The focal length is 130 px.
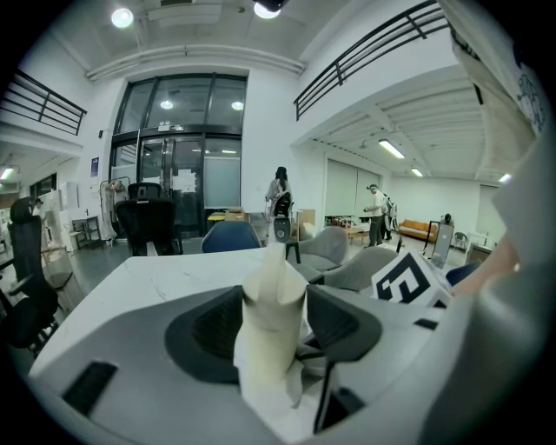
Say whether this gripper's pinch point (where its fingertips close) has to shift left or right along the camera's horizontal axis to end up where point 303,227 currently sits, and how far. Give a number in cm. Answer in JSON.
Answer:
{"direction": "right", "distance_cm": 66.1}

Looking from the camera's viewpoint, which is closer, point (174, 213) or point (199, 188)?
point (174, 213)

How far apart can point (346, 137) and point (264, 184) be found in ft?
7.882

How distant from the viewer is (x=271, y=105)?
2622 millimetres

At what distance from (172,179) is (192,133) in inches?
45.61

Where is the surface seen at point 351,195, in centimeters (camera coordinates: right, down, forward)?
(263.1, -92.4, 412.3)

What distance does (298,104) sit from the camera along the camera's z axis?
267.9cm

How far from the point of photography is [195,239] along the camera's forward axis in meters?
2.854

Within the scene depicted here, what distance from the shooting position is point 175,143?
2.291 metres

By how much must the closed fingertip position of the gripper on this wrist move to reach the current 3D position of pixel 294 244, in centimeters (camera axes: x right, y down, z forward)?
(15.1, 13.7, 99.9)

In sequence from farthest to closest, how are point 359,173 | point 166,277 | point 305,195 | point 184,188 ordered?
point 359,173 > point 305,195 > point 184,188 > point 166,277

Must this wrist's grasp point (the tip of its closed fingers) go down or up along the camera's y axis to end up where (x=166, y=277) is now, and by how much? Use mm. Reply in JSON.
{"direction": "down", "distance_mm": 128}

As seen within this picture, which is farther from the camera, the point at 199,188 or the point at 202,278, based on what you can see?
the point at 199,188

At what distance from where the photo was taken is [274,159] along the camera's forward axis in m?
2.949

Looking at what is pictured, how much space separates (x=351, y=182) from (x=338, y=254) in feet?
13.502

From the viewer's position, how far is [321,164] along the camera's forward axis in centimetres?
342.1

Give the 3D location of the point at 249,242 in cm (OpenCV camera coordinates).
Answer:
(-18.8, 14.9, 93.5)

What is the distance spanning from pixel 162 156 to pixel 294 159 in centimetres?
317.7

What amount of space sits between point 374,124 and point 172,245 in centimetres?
372.3

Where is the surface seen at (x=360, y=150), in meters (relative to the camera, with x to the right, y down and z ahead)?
(2.620, -2.230, 3.344)

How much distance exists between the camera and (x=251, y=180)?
288.2 centimetres

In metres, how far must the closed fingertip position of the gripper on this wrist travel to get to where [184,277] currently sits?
0.409

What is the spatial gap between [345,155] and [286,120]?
216.5cm

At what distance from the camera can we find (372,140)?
2.504 m

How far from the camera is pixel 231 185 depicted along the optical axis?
2.982 m

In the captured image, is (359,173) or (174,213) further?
(359,173)

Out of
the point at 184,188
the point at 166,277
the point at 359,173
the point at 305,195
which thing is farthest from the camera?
the point at 359,173
